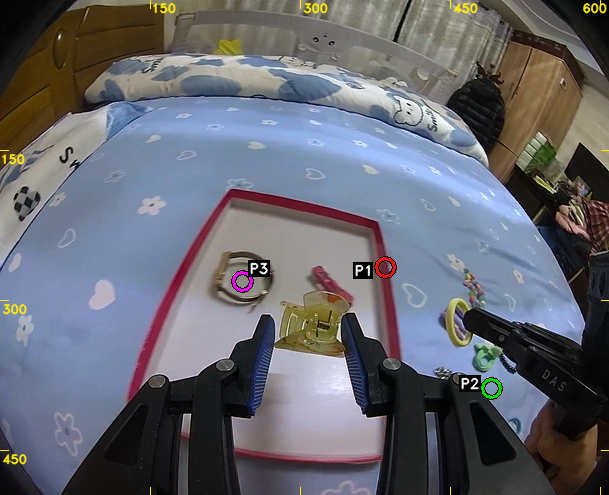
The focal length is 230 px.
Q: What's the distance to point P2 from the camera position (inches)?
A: 8 inches.
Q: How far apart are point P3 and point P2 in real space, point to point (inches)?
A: 13 inches.
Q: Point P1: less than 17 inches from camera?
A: Yes.
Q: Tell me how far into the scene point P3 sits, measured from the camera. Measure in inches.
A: 9 inches.
